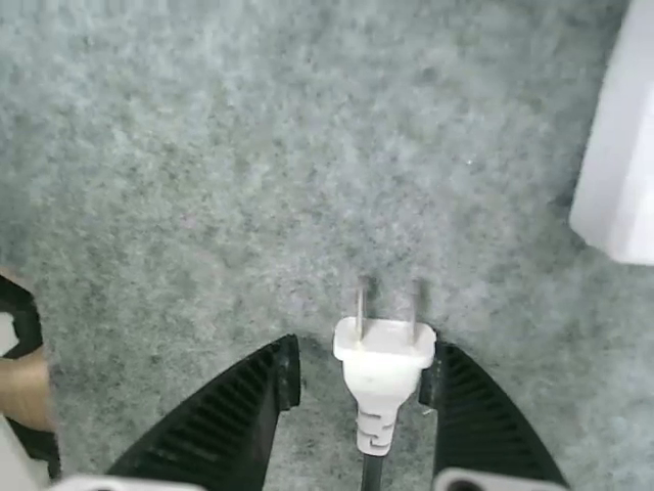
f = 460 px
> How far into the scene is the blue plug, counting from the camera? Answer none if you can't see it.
none
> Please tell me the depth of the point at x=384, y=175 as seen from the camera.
Around 3.9 inches
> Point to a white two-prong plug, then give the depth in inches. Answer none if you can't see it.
x=384, y=363, 4.5 inches
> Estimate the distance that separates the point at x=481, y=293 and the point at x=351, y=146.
Around 1.9 inches
